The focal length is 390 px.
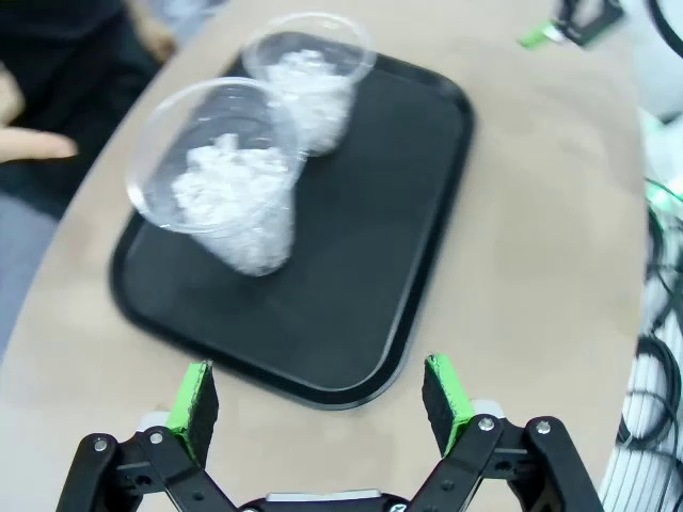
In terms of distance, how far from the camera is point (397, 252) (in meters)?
0.309

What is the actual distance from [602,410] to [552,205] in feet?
0.668

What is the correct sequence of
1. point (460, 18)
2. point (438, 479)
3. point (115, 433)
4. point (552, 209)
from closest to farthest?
point (438, 479)
point (115, 433)
point (552, 209)
point (460, 18)

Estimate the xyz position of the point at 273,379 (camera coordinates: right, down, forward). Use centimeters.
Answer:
(-4.5, 8.7, 28.1)

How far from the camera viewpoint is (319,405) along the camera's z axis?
0.269 m

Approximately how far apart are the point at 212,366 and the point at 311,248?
12.2 centimetres

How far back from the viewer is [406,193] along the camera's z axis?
0.325 metres

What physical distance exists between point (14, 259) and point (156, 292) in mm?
1457

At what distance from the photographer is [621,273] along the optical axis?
0.318 meters

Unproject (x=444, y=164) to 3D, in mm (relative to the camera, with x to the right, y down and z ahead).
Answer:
(102, -91, 337)

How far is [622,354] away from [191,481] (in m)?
0.384

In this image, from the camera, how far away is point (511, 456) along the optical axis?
3.54 inches

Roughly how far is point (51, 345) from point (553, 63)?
0.647 meters

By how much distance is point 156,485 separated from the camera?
0.087 metres

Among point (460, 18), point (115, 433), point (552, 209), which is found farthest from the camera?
point (460, 18)

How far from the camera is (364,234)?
31.2 centimetres

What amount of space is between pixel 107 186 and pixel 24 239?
4.496 feet

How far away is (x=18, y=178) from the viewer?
0.382 m

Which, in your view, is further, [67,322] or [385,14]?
[385,14]

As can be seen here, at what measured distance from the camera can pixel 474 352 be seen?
293 millimetres

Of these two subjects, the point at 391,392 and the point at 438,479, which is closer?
the point at 438,479

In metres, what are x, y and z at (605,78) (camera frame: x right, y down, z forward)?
(0.379, -0.259, 0.399)
